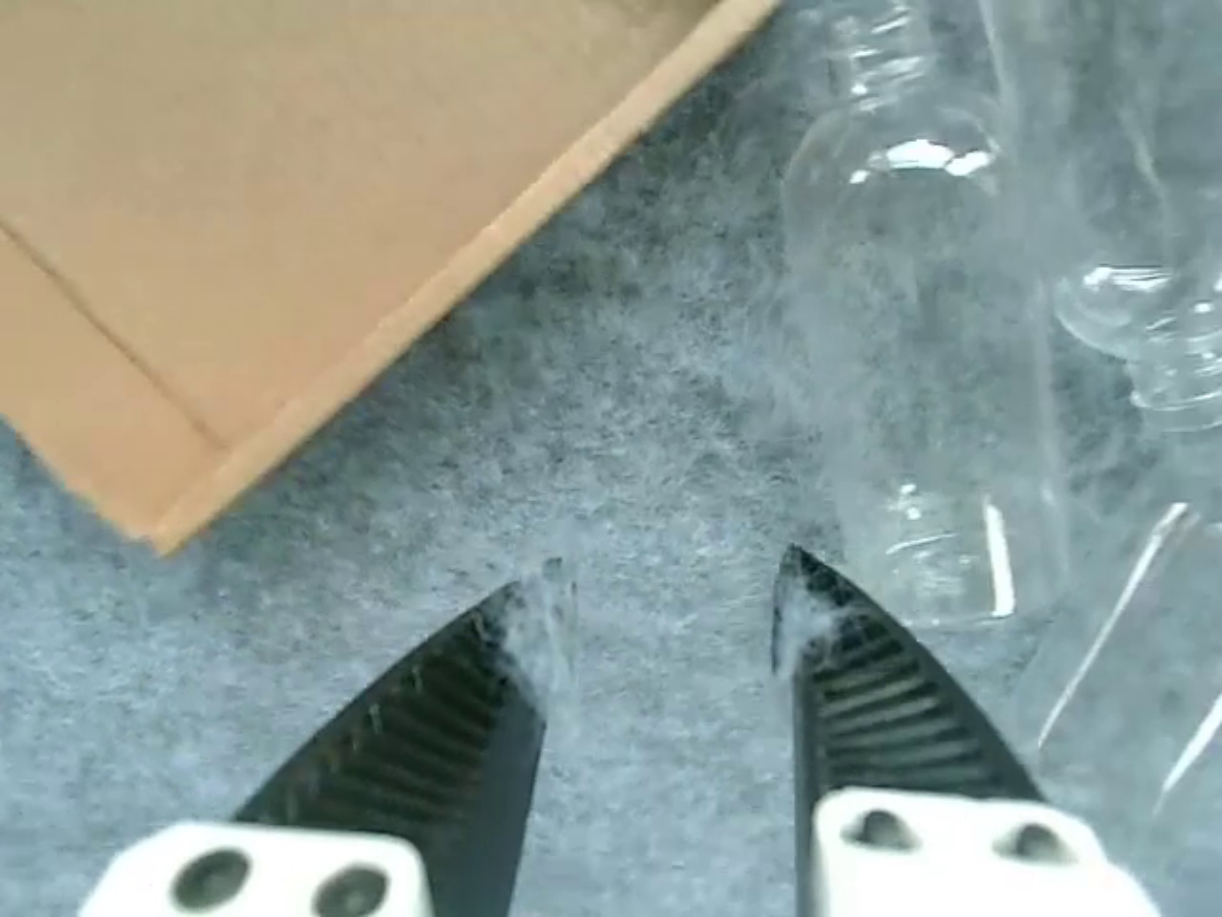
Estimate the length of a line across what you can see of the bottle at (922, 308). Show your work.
True size ≈ 5.0 cm
Edges: (794, 328), (1039, 290)
Size in the image = √((1039 - 794)² + (328 - 290)²) = 248 px
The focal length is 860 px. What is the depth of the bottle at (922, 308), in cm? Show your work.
Depth = focal length × true size / size in the image = 860 × 5.0 / 248 = 17.3 cm
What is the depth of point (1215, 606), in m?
0.196
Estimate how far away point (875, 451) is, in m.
0.187
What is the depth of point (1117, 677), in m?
0.201
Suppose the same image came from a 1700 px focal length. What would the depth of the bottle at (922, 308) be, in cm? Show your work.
Depth = focal length × true size / size in the image = 1700 × 5.0 / 248 = 34.3 cm
